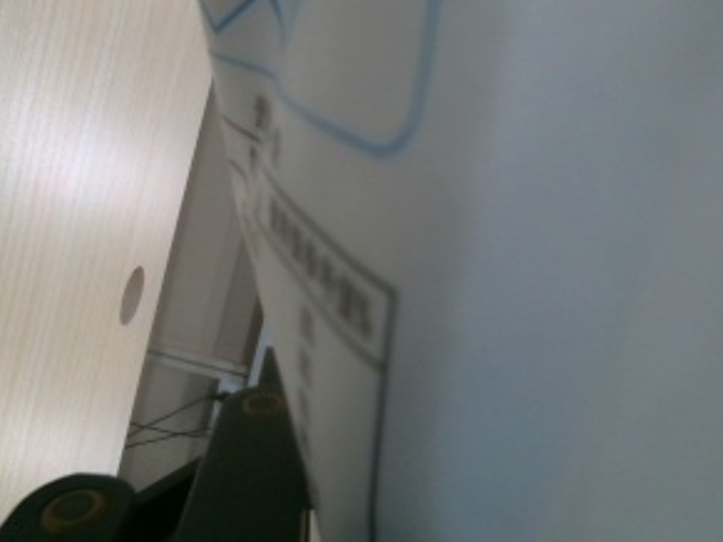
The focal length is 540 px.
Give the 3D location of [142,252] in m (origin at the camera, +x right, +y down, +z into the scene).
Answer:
(-0.179, -0.015, 0.432)

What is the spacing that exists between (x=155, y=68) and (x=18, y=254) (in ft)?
0.564

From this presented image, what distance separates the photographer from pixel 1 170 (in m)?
0.214

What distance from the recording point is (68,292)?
31.2 cm

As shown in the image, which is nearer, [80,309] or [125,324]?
[80,309]

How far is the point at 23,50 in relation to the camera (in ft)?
0.687

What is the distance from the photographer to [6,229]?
0.229 meters

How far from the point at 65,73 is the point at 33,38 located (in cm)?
3.3

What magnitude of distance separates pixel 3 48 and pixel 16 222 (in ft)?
0.253

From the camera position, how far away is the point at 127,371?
18.96 inches

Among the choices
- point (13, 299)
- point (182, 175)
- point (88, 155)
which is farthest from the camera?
point (182, 175)

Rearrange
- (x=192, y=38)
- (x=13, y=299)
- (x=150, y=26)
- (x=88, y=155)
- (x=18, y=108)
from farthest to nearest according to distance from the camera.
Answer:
(x=192, y=38) → (x=150, y=26) → (x=88, y=155) → (x=13, y=299) → (x=18, y=108)

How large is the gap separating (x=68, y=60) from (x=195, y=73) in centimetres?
21.4

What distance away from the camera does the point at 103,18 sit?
268 millimetres

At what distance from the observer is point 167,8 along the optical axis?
34.9 cm

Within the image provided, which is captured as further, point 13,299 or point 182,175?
point 182,175

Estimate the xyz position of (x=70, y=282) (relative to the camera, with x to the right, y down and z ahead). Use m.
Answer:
(-0.173, 0.007, 0.310)

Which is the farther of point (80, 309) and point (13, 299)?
point (80, 309)

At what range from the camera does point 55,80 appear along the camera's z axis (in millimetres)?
239

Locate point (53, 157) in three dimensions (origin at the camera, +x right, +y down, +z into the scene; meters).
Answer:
(-0.149, -0.055, 0.253)

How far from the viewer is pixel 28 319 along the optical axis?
0.270 m

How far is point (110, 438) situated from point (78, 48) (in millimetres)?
363

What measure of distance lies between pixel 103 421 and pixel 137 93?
0.905 ft
